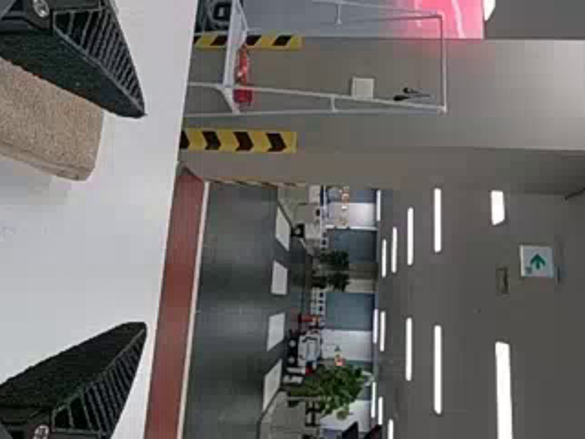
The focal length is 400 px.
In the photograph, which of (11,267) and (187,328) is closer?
(11,267)

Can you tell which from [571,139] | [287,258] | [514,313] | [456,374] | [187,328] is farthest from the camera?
[287,258]

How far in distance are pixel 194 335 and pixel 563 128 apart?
2.811 m

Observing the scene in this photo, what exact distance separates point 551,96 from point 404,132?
0.830m

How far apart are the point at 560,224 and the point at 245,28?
8.501 feet

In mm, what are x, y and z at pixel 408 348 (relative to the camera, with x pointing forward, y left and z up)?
(8197, -2423, -2687)

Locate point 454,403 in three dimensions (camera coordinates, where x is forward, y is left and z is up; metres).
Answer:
(5.223, -2.165, -2.458)

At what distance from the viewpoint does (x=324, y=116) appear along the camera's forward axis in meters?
2.270

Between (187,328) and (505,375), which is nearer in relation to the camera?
(187,328)

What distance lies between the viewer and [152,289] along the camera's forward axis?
0.552m

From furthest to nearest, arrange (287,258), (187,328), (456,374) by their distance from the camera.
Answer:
(287,258)
(456,374)
(187,328)

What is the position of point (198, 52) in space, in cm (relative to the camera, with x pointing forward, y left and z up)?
(242.6, 57.3, 102.2)

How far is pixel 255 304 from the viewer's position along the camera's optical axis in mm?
5301

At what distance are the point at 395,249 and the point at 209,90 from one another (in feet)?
29.200

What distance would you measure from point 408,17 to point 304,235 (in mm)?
7429

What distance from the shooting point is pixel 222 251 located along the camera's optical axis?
3.760 metres

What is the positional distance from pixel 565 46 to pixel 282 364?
7.391 metres

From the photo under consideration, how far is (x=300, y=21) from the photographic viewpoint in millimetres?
2390

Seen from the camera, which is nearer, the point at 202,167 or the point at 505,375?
the point at 202,167

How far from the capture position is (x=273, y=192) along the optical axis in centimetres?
644.1

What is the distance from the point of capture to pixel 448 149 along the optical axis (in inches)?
85.65

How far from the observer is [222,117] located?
233.1cm

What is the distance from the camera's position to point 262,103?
2319 mm
